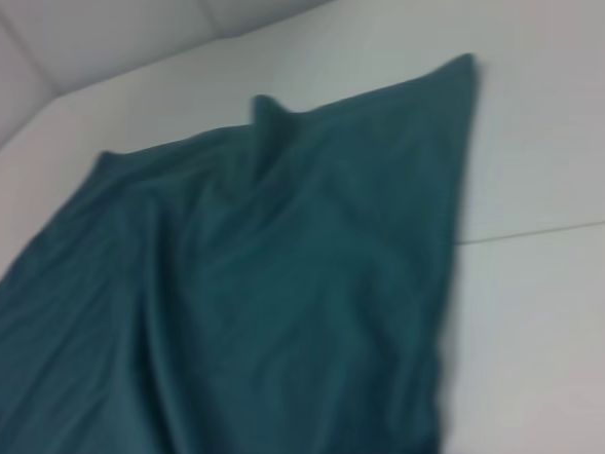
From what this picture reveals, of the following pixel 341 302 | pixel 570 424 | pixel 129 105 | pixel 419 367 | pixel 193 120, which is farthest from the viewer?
pixel 129 105

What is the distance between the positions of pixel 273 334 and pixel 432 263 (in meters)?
0.112

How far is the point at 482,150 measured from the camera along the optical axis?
1.511ft

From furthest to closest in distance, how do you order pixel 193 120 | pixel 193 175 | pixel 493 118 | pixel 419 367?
1. pixel 193 120
2. pixel 193 175
3. pixel 493 118
4. pixel 419 367

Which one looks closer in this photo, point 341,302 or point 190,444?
point 190,444

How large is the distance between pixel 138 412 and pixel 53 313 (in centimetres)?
20.3

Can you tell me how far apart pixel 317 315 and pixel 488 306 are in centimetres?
10.8

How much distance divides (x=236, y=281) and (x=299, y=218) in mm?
73

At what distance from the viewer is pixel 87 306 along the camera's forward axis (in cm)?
53.5

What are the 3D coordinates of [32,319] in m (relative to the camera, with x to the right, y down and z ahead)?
(-0.239, 0.082, 0.559)

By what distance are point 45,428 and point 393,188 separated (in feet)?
0.980

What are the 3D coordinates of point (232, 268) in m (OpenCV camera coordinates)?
(-0.054, 0.032, 0.483)

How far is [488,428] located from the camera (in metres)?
0.288

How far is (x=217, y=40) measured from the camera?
1.000 meters

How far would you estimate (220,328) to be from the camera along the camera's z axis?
432 mm

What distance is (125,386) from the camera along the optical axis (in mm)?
414

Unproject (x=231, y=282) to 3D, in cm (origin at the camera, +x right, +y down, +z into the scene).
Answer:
(-5.3, 4.2, 46.8)

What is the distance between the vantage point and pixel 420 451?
0.284 meters

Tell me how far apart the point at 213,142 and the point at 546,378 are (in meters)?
0.475

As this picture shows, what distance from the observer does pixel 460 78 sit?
1.829 ft

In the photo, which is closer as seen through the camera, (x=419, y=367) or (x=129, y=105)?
(x=419, y=367)

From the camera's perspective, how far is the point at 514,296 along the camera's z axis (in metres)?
0.341
